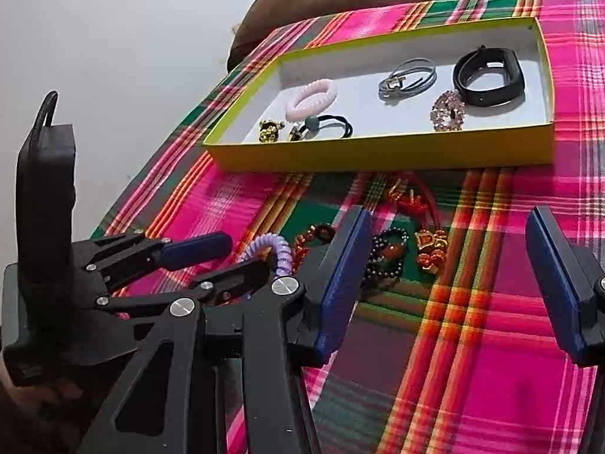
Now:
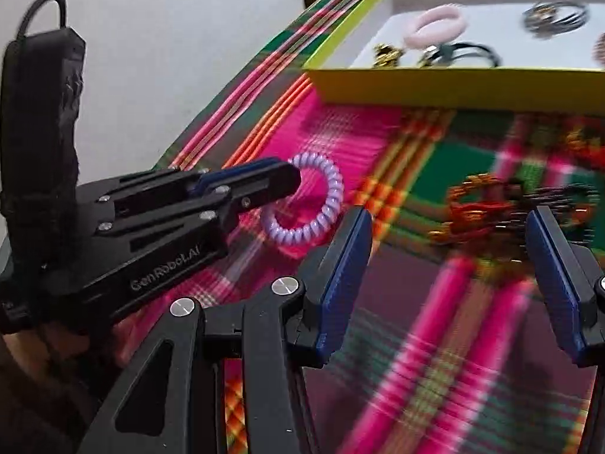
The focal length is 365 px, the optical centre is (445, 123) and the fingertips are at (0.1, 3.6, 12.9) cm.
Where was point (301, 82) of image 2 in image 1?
[206, 155]
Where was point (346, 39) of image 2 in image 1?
[238, 117]
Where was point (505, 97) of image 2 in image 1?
[352, 161]
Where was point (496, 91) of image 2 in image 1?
[345, 156]
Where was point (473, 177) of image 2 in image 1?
[314, 227]
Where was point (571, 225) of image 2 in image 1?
[383, 260]
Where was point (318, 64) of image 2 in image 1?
[215, 140]
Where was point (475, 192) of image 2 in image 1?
[314, 239]
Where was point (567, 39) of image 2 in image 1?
[412, 103]
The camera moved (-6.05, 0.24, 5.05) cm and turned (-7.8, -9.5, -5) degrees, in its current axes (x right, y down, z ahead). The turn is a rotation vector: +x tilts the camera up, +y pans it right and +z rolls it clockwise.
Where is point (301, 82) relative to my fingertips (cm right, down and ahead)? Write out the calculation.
Same point in image 1: (206, 155)
Lens distortion: too large to triangulate
Depth by eye ≈ 29.6 cm
Right of the camera ≈ -12.5 cm
Down from the camera ≈ -3.5 cm
Offset = (right, down, depth) − fingertips = (-12.5, -3.5, 29.6) − (0.1, 3.6, 12.9) = (-12.6, -7.1, 16.7) cm
Is that point where the fingertips would close? no
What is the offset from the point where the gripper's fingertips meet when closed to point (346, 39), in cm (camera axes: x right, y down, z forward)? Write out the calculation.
Same point in image 1: (238, 117)
Lens distortion: too large to triangulate
Depth by eye ≈ 28.5 cm
Right of the camera ≈ -8.1 cm
Down from the camera ≈ -6.9 cm
Offset = (right, down, depth) − fingertips = (-8.1, -6.9, 28.5) − (0.1, 3.6, 12.9) = (-8.2, -10.5, 15.6) cm
Is that point where the fingertips would close? no
